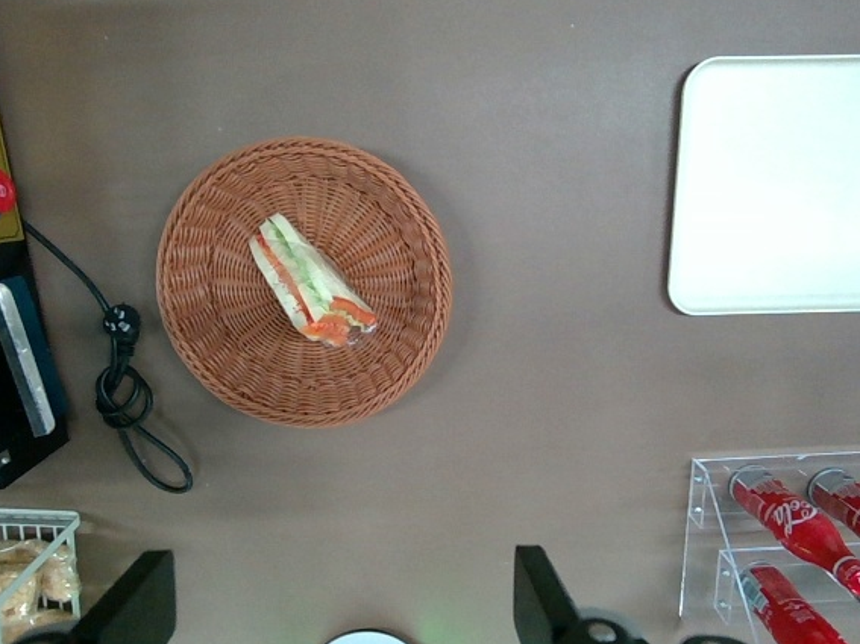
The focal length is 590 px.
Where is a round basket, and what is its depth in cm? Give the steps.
Position in the image: (349, 202)
Edge pixels: (156, 282), (451, 282)
Apparent size = 451 - 156 = 295 px
True size ≈ 28.9 cm
Depth = focal length * true size / apparent size = 590 * 28.9 / 295 = 57.8 cm
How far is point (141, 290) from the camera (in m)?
0.633
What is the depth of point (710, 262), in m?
0.638
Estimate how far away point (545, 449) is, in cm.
67.9
